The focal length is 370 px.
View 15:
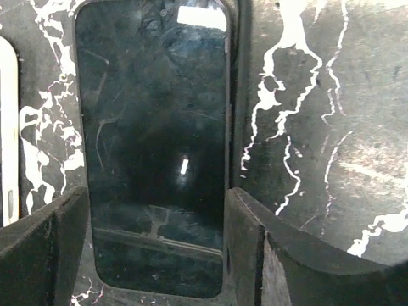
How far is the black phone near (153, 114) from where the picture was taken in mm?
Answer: 166 mm
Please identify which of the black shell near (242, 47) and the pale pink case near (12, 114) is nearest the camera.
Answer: The black shell
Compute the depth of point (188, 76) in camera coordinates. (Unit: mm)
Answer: 158 mm
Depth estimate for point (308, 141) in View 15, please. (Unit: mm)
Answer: 172 mm
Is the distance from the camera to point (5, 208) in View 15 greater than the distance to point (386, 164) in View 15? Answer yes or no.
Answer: Yes
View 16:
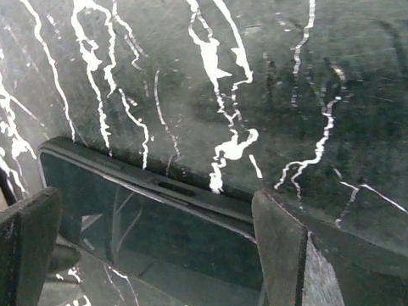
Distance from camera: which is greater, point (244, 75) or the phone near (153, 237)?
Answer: The phone near (153, 237)
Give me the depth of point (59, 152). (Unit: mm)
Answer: 206 mm
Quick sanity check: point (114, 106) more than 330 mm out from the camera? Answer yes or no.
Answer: No
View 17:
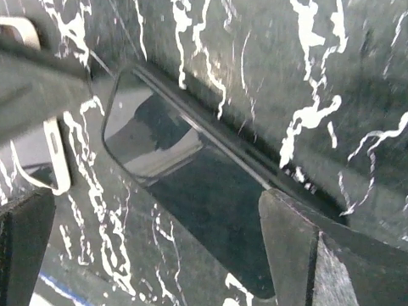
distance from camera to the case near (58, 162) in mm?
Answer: 303 mm
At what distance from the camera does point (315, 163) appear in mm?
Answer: 179 mm
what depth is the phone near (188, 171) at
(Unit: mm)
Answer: 218 mm
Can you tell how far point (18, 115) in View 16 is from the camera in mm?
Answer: 226 mm
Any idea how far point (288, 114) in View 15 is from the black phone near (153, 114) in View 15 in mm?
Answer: 61 mm
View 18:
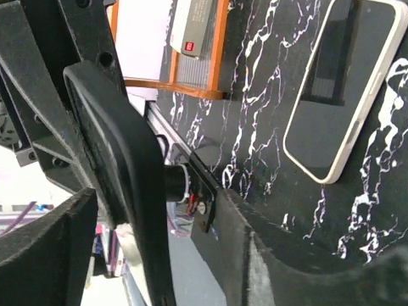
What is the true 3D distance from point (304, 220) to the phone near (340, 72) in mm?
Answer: 141 mm
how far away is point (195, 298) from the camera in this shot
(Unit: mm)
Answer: 587 mm
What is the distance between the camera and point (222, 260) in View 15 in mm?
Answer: 181 mm
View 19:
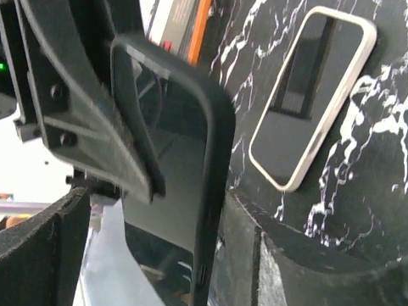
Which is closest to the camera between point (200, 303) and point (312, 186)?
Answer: Point (200, 303)
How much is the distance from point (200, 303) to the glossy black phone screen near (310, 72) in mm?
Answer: 216 mm
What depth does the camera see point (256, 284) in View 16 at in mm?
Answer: 172 mm
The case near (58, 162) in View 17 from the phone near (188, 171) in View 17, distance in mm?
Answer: 142 mm
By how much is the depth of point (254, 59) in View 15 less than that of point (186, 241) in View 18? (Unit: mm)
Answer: 469 mm
